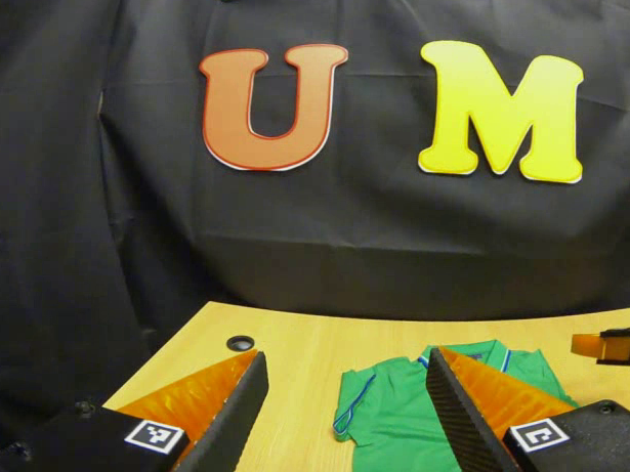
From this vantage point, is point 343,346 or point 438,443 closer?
point 438,443

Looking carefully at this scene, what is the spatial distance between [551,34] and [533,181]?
0.366 meters

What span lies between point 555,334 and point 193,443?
2.250 ft

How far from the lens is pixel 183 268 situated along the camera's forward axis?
725 mm

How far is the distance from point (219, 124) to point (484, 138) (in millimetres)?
512

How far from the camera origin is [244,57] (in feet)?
1.842

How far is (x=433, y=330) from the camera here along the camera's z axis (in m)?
0.593

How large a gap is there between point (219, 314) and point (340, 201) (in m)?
0.375

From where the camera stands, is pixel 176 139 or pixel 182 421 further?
pixel 176 139

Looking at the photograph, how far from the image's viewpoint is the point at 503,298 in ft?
1.912

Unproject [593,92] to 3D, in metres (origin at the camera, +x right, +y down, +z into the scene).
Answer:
(0.548, -0.327, 0.414)

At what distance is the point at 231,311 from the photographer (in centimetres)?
68.7

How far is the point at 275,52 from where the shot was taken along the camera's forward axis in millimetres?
548

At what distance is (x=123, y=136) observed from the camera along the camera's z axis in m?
0.605

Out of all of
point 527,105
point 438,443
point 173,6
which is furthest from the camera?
point 173,6

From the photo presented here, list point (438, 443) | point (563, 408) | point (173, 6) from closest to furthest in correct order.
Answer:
point (563, 408), point (438, 443), point (173, 6)

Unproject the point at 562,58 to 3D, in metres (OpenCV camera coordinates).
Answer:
(0.476, -0.399, 0.413)

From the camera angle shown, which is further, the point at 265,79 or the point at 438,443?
the point at 265,79

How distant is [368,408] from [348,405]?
2.8 centimetres

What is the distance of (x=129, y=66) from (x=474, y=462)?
85.4 cm

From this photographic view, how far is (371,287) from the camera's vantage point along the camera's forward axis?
636mm

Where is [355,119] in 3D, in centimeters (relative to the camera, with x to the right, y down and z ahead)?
(7.0, -23.9, 55.2)

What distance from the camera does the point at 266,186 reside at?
24.53 inches
